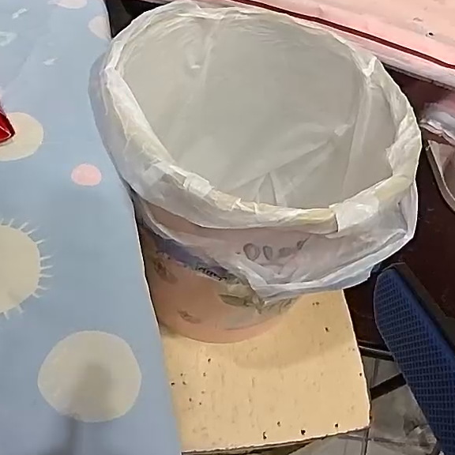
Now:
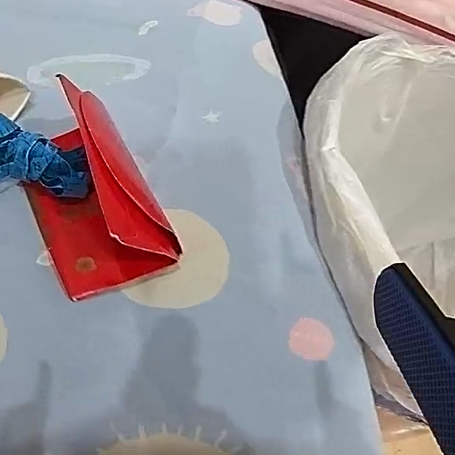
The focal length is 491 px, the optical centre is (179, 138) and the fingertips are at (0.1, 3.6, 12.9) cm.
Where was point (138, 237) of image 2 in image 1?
out of view
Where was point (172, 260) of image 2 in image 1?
[8, 135]
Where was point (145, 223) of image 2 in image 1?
out of view
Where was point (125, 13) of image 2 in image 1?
[6, 5]
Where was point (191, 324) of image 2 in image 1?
[17, 167]
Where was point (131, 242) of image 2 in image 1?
out of view
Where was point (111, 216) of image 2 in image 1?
out of view
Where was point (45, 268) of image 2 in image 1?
out of view
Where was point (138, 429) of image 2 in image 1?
out of view
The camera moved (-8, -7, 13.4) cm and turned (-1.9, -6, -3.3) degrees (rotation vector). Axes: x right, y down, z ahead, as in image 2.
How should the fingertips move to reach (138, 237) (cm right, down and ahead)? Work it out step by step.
Same point in image 1: out of view, so can't triangulate
Estimated depth ~ 18.3 cm
Right of the camera = (x - centre x) * depth / focal length = (138 - 179) * 18.3 / 491 = -1.5 cm
Down from the camera = (y - centre y) * depth / focal length = (237 - 138) * 18.3 / 491 = 3.7 cm
Offset = (right, down, depth) - fingertips = (-1.5, 3.7, 18.3) - (0.1, 3.6, 12.9) = (-1.6, 0.1, 5.4) cm
Between the fingers? no
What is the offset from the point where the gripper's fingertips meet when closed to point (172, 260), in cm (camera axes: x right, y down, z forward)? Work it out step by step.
Same point in image 1: (8, 135)
Lens distortion: small
Corrected for the turn = (8, 135) rotated by (1.9, 6, 3.3) degrees = (65, 111)
Shift in y = 111 - 260 = -149 px
Pixels from centre = 111 - 138 = -27 px
Depth = (focal length * move down - pixels from centre * move ahead) / shift = (491 * (-7) - (-27) * 13.4) / (-149) = (-3437 - (-361.8)) / (-149) = -3075.2 / (-149) = 20.6 cm
Right of the camera = (x - centre x) * depth / focal length = (172 - 179) * 20.6 / 491 = -0.3 cm
Down from the camera = (y - centre y) * depth / focal length = (260 - 138) * 20.6 / 491 = 5.1 cm
Offset = (right, down, depth) - fingertips = (-0.3, 5.1, 20.6) - (0.1, 3.6, 12.9) = (-0.4, 1.5, 7.7) cm
Between the fingers? no
